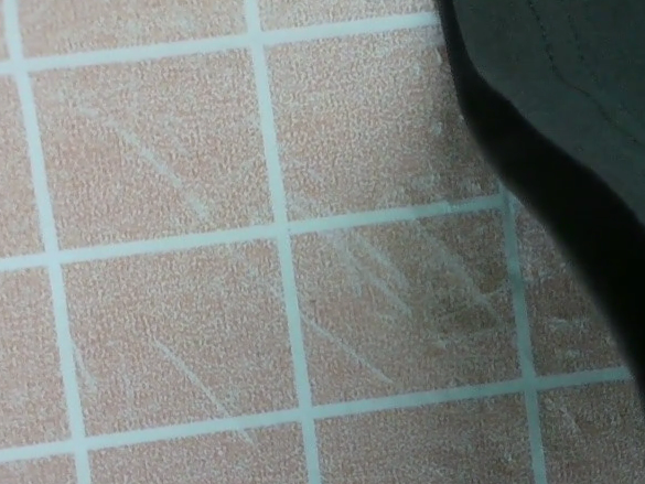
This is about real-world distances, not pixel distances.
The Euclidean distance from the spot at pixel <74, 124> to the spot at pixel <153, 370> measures 5.5 centimetres.
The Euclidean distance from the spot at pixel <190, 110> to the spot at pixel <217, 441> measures 7.1 centimetres.
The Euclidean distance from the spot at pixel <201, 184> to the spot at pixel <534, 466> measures 9.4 centimetres.
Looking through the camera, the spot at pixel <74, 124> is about 21.5 centimetres away.
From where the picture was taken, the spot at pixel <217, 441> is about 21.3 centimetres away.
